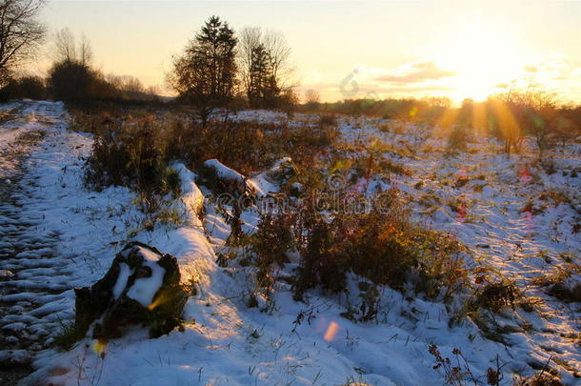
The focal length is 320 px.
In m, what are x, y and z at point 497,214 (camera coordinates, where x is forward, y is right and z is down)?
(7.41, 4.82, 0.51)

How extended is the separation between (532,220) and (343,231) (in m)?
5.83

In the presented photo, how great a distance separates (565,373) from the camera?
9.13 ft

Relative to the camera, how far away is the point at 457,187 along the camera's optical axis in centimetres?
933

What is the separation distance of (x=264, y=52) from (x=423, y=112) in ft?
73.7

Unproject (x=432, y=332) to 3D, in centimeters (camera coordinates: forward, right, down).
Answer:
(317, 142, 138)

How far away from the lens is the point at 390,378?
7.83 ft

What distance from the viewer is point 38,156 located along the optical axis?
8242 millimetres

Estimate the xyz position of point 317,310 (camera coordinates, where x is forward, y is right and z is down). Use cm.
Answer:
(309, 26, 113)

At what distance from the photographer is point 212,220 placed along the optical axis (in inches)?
181

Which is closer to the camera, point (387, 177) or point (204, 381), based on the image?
point (204, 381)

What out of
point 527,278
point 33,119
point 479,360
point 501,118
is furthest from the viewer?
point 33,119

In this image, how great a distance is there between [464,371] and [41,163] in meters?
9.14

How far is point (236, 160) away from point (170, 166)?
5.71 feet

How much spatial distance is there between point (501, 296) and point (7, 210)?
6610 mm

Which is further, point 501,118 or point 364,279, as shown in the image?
point 501,118

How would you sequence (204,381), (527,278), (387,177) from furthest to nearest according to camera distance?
(387,177)
(527,278)
(204,381)

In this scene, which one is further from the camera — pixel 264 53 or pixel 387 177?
pixel 264 53

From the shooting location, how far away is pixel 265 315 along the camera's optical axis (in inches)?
112

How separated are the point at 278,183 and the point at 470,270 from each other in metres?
4.58

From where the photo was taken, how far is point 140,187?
559 cm

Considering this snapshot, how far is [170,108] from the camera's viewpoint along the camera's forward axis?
91.5 ft

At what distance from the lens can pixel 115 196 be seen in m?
5.49
